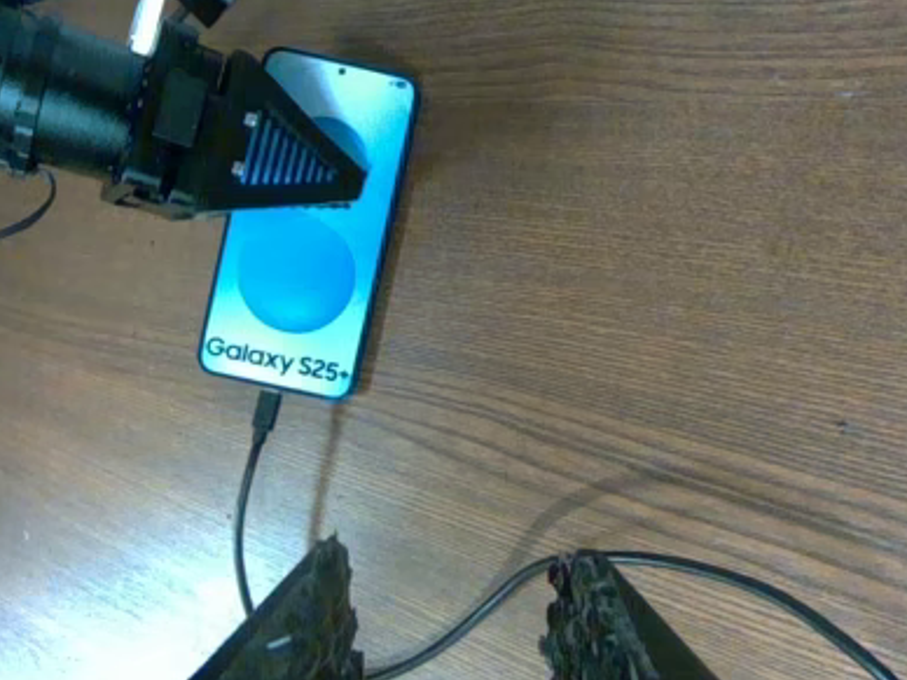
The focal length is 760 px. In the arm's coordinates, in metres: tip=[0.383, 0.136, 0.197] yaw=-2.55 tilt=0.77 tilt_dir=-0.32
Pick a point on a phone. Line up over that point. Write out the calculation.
Phone: pixel (307, 251)
Going straight down, the gripper lands at: (759, 480)
Error right in the image ~ -0.201 m
Error up in the image ~ 0.101 m
Image right, in the arm's axes = (cos(yaw), sin(yaw)) = (cos(-2.55), sin(-2.55)) = (-0.830, -0.558)
Image up, in the arm's axes = (-sin(yaw), cos(yaw)) = (0.558, -0.830)
Move = error right * image right + error up * image up = -0.201 * (-0.830, -0.558) + 0.101 * (0.558, -0.830) = (0.223, 0.028) m
Goal = tip + move = (0.383, 0.136) + (0.223, 0.028) = (0.606, 0.164) m
Distance to move = sqrt(0.223**2 + 0.028**2) = 0.225 m
Already lined up (within 0.02 m)? 0.225 >= 0.02, so no
